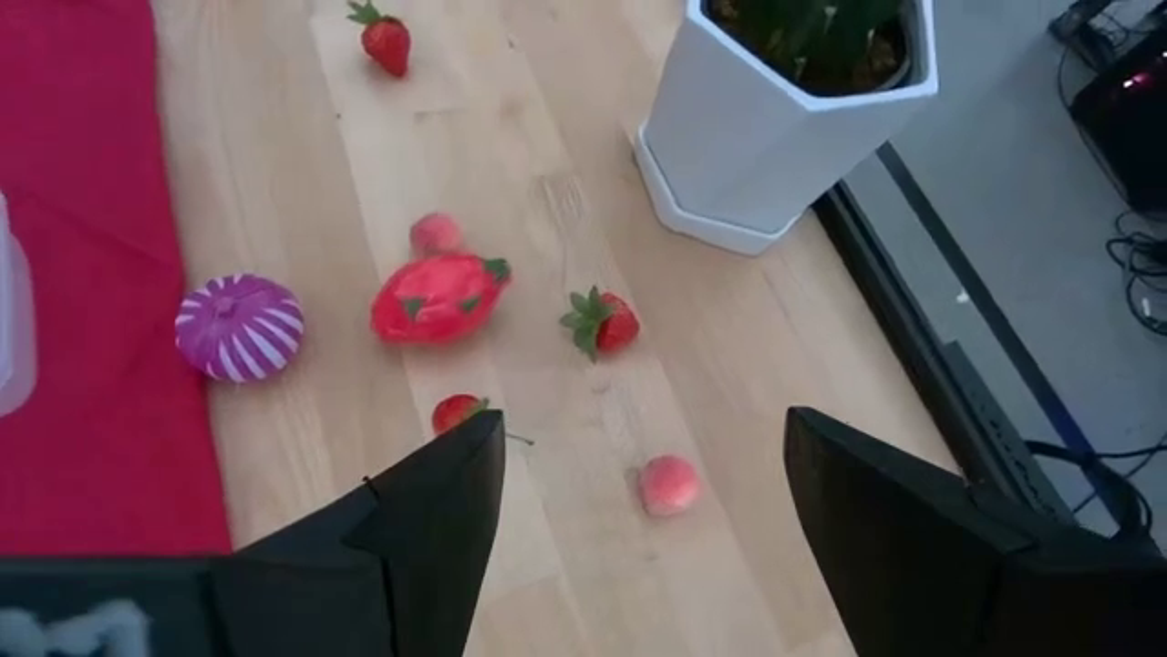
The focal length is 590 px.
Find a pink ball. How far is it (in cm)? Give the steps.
Pixel: (670, 484)
Edge pixels: (670, 455), (670, 515)
Size in pixels = 515 - 455 = 60 px
True size: about 3.0 cm
Distance = focal length * true size / size in pixels = 590 * 3.0 / 60 = 29.5 cm
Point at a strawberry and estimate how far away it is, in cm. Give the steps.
Pixel: (602, 320)
Edge pixels: (580, 294), (619, 349)
Size in pixels = sqrt((619 - 580)^2 + (349 - 294)^2) = 67 px
True size: about 3.8 cm
Distance = focal length * true size / size in pixels = 590 * 3.8 / 67 = 33.5 cm
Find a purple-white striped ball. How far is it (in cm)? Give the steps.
Pixel: (241, 316)
Edge pixels: (239, 274), (239, 382)
Size in pixels = 382 - 274 = 108 px
True size: about 5.2 cm
Distance = focal length * true size / size in pixels = 590 * 5.2 / 108 = 28.4 cm
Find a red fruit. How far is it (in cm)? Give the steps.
Pixel: (434, 300)
Edge pixels: (376, 298), (498, 298)
Size in pixels = 498 - 376 = 122 px
True size: about 6.2 cm
Distance = focal length * true size / size in pixels = 590 * 6.2 / 122 = 30.0 cm
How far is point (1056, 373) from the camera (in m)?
1.492
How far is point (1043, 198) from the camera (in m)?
1.771
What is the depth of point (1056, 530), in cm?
6.2
